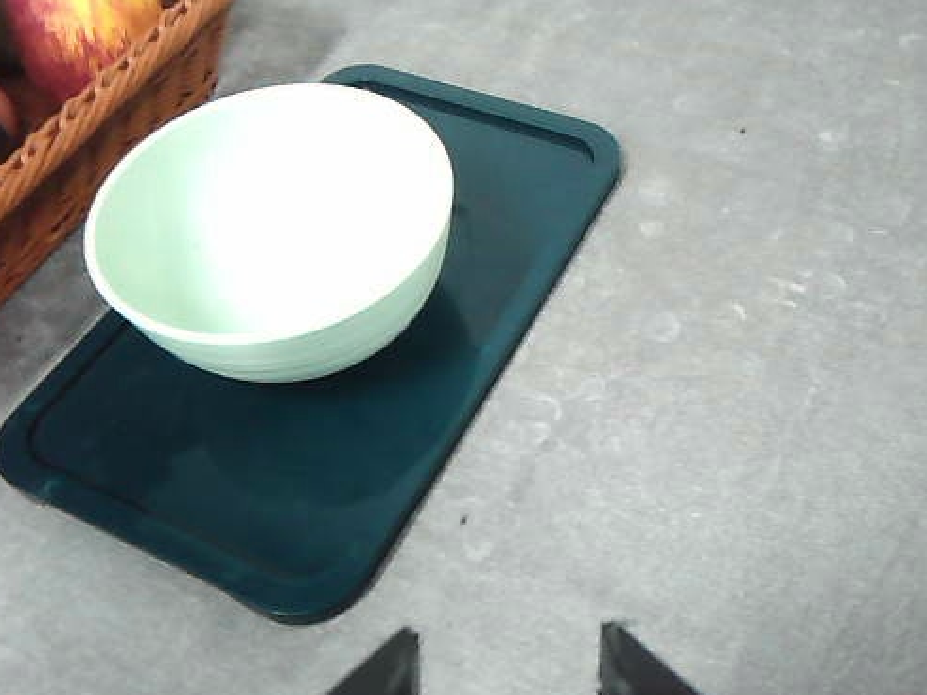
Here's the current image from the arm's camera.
Suppose a camera move to centre the tray at (273, 489) is too large. Which side of centre will the tray at (273, 489) end up on, left or right?
a: left
b: right
-> b
Pulling the tray at (273, 489) toward the side edge of the photo it's closest to: right or left?
a: right
b: left
-> b
